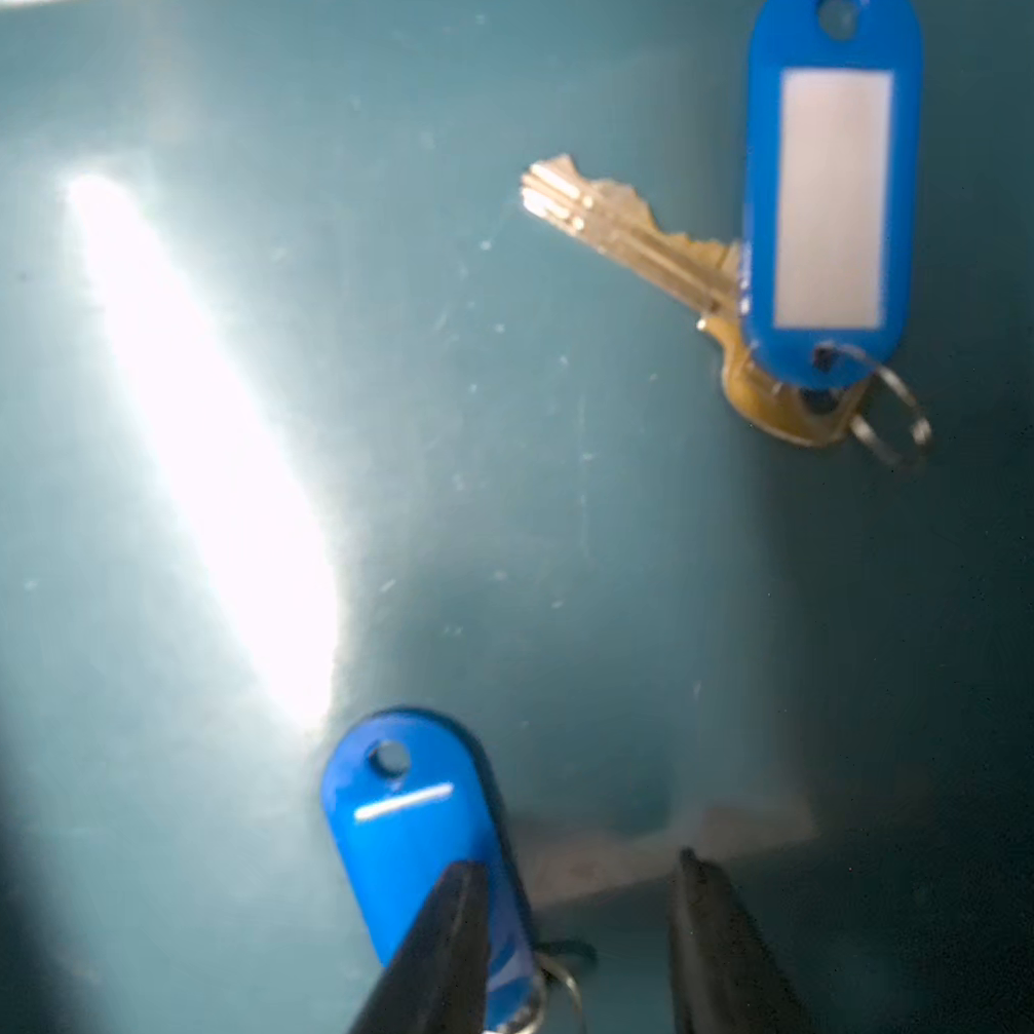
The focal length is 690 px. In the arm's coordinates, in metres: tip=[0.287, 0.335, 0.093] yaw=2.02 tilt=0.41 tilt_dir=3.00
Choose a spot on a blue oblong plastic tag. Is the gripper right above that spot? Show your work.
Blue oblong plastic tag: at (830, 193)
Spot straight below the gripper: (567, 854)
Gap right in the picture: about 0.031 m
Gap up in the picture: about 0.087 m
Picture right, in the arm's axes = (cos(yaw), sin(yaw)) = (cos(2.02), sin(2.02)) = (-0.434, 0.901)
Picture up, in the arm's axes = (-sin(yaw), cos(yaw)) = (-0.901, -0.434)
Move = gap right * picture right + gap up * picture up = 0.031 * (-0.434, 0.901) + 0.087 * (-0.901, -0.434) = (-0.092, -0.010) m
Target = tip + move = (0.287, 0.335) + (-0.092, -0.010) = (0.195, 0.325) m
Length of the move = sqrt((-0.092)^2 + (-0.010)^2) = 0.093 m
Lined up (within 0.02 m)? 0.093 >= 0.02, so no
